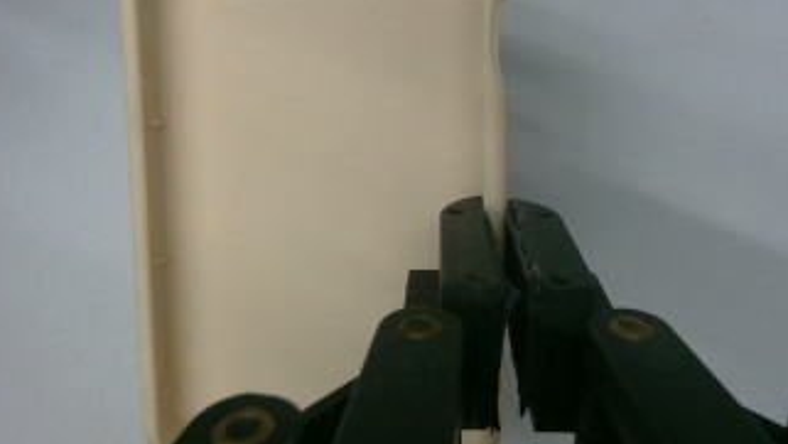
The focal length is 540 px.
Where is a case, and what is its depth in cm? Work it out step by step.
Pixel: (312, 20)
Edges: (133, 185), (504, 185)
Size in the image = 504 - 133 = 371 px
Real size ~ 6.5 cm
Distance = focal length * real size / size in the image = 540 * 6.5 / 371 = 9.5 cm
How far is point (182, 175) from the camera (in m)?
0.096
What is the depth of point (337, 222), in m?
0.094
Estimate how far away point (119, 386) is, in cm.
17.3
